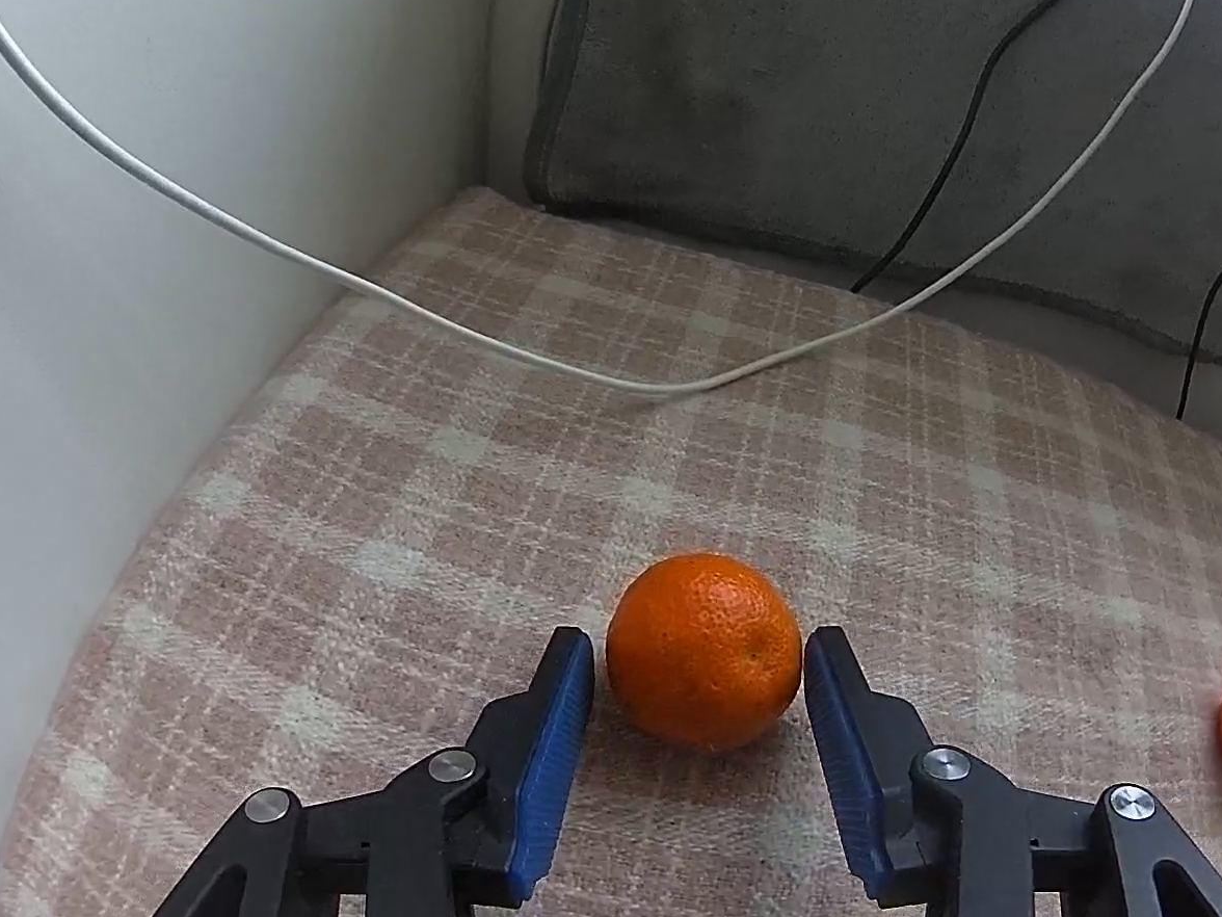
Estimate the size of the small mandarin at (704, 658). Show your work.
Physical span ≈ 3.7 cm
Opposite edges: (704, 552), (704, 753)
Apparent span = 753 − 552 = 201 px
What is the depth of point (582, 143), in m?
0.238
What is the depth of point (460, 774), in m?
0.075
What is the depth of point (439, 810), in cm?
6.8
